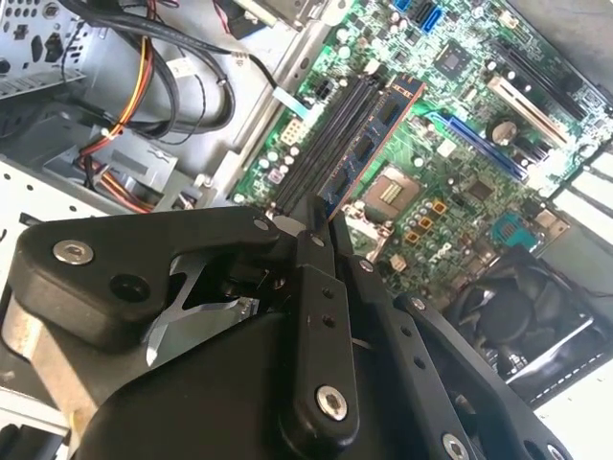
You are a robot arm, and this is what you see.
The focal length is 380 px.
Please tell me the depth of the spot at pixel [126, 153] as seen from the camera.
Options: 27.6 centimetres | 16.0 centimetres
27.6 centimetres
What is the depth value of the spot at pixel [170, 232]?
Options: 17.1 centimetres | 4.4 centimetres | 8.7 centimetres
8.7 centimetres
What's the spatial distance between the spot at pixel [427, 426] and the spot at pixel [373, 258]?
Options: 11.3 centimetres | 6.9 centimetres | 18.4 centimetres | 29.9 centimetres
29.9 centimetres
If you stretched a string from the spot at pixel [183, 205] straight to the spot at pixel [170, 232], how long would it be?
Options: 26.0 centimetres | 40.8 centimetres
26.0 centimetres
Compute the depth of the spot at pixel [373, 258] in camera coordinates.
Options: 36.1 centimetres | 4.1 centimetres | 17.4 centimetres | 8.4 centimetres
36.1 centimetres
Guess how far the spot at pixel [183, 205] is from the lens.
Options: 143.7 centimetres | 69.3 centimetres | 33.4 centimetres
33.4 centimetres
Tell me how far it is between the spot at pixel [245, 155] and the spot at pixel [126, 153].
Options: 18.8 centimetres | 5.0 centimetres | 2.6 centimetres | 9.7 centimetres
9.7 centimetres
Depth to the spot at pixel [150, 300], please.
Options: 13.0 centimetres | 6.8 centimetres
6.8 centimetres
